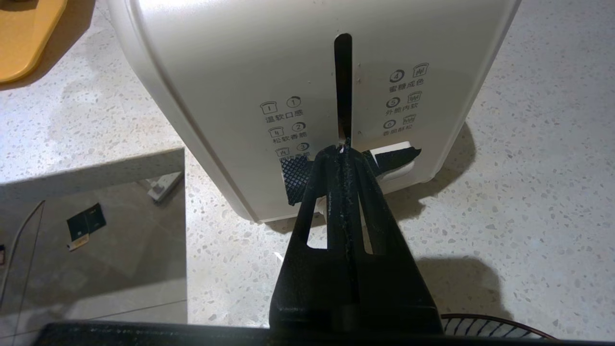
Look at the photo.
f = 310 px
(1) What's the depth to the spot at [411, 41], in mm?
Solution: around 94 mm
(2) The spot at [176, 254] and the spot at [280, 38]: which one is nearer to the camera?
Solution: the spot at [280, 38]
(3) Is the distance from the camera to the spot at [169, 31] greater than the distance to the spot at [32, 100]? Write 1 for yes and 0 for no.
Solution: 0
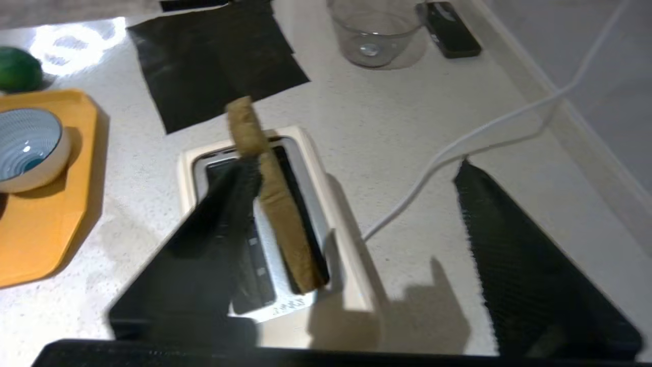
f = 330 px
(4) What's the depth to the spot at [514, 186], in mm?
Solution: around 503 mm
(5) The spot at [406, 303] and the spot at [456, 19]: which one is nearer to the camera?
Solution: the spot at [406, 303]
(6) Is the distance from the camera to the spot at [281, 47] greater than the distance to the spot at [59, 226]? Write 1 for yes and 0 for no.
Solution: 1
